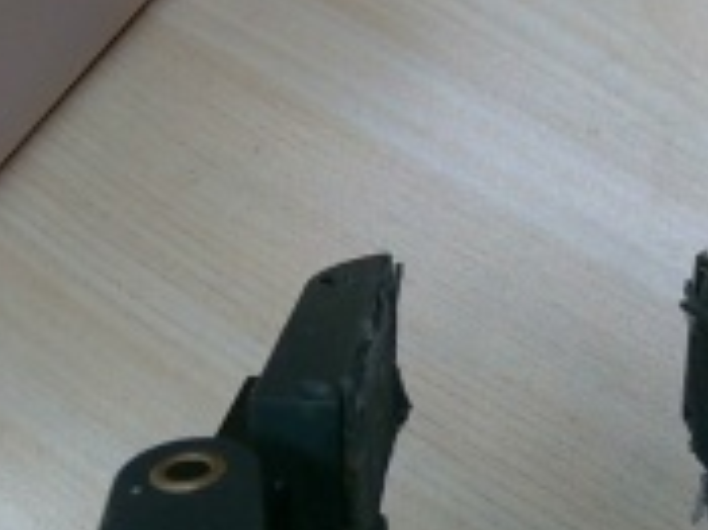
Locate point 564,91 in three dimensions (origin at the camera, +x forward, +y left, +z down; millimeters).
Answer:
(170, -42, -34)

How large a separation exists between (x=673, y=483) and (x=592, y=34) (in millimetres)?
89

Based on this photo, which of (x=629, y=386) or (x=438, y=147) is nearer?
(x=629, y=386)

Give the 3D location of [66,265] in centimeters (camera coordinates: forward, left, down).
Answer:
(17.5, 5.3, 0.0)

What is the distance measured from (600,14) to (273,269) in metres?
0.083

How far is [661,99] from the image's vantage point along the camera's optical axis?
16.6cm

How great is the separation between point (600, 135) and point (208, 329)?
0.083 m

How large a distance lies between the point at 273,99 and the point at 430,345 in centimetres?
6.0

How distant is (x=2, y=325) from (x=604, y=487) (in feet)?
0.374

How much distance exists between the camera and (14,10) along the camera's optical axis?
0.527ft

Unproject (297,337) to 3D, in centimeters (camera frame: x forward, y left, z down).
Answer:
(8.6, 0.5, 0.7)

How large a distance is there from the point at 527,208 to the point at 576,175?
11mm

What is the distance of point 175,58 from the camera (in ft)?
0.610

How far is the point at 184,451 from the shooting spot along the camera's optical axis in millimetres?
76

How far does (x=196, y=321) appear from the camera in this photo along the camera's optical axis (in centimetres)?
16.7

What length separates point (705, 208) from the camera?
0.517 ft

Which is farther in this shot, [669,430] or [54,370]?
[54,370]

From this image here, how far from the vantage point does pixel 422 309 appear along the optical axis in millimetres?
160

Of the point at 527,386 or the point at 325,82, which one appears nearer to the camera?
the point at 527,386

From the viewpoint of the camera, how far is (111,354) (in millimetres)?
167

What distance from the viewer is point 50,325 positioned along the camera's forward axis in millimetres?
171
